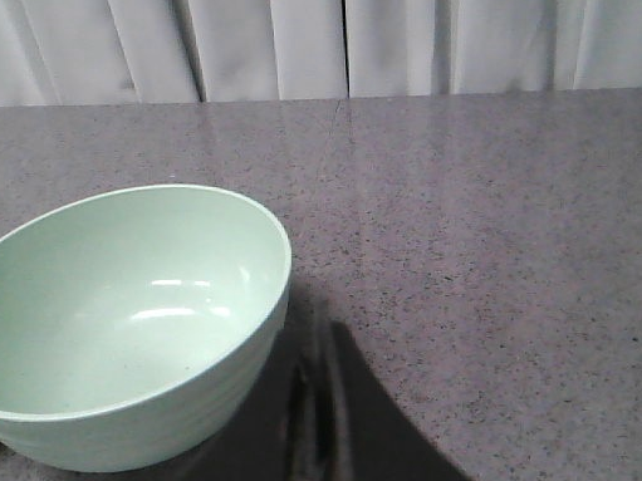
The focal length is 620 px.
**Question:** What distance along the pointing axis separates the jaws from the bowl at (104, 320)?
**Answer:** About 27.5 cm, forward only.

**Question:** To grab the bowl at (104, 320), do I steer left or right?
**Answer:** The bowl at (104, 320)? left.

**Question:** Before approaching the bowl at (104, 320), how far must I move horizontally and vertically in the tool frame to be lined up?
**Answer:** Move 14.1 cm left and 15.4 cm down.

